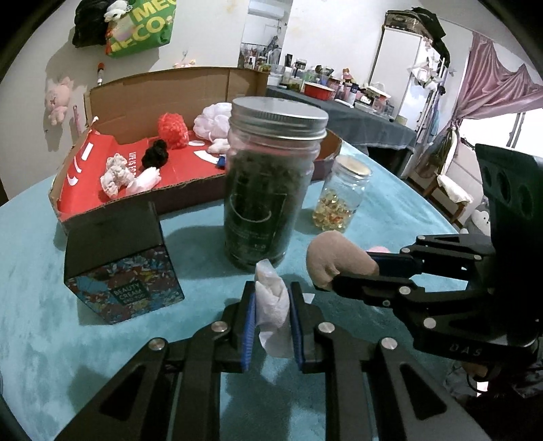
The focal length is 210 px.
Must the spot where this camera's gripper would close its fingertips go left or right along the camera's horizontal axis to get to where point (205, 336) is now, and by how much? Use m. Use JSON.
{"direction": "left", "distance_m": 0.026}

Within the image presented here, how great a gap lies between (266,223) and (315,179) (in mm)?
192

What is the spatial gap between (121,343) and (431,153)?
2565mm

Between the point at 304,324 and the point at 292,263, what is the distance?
0.338ft

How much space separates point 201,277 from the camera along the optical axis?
158 mm

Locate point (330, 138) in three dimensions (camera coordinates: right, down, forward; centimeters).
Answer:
(8.5, -14.0, 27.2)

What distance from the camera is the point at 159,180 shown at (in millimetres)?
222

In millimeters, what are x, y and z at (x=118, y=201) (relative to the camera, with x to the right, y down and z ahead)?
(-135, -30, 146)

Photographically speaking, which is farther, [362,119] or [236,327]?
[362,119]

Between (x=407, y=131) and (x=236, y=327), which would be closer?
(x=236, y=327)

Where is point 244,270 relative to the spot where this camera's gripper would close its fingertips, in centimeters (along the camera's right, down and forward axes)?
(-2.2, -0.5, 4.0)

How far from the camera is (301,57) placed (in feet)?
3.443

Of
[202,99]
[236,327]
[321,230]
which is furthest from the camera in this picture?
[202,99]

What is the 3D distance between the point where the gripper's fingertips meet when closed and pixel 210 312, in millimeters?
50

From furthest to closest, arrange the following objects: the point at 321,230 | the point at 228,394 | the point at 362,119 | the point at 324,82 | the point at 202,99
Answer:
the point at 324,82
the point at 362,119
the point at 202,99
the point at 321,230
the point at 228,394

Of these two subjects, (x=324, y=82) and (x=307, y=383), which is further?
(x=324, y=82)

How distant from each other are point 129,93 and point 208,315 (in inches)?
15.40

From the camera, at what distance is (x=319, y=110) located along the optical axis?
110 millimetres

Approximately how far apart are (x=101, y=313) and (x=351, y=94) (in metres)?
1.519

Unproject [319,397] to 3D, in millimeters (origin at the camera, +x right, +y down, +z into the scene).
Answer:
(32, 108, 105)

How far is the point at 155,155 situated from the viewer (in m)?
0.235

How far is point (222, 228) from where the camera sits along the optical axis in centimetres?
20.0

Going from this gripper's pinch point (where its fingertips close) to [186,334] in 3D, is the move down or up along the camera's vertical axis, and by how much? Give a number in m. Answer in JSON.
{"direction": "down", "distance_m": 0.034}

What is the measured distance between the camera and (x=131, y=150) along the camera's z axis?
11.35 inches

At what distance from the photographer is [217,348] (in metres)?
0.071

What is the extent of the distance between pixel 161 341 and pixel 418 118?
2.272m

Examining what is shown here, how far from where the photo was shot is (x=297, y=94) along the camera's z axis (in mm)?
899
